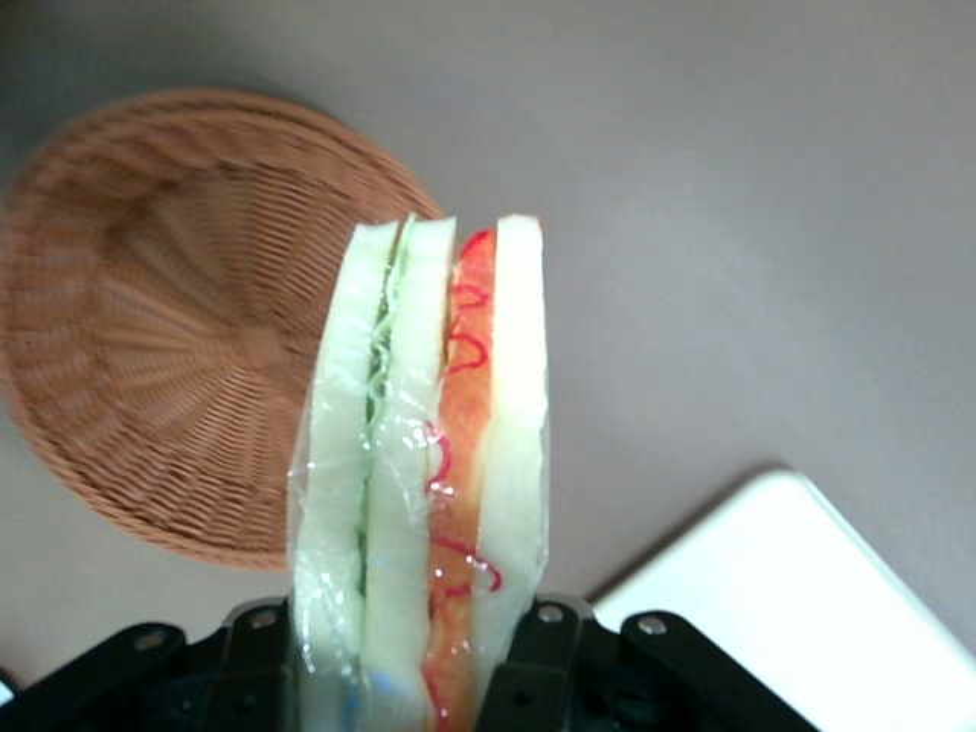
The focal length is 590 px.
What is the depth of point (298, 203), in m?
0.353
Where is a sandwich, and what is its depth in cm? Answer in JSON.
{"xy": [418, 526], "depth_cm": 10.4}
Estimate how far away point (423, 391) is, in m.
0.112
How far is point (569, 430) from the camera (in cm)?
42.8
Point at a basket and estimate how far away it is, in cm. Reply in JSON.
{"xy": [177, 229], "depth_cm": 36.0}
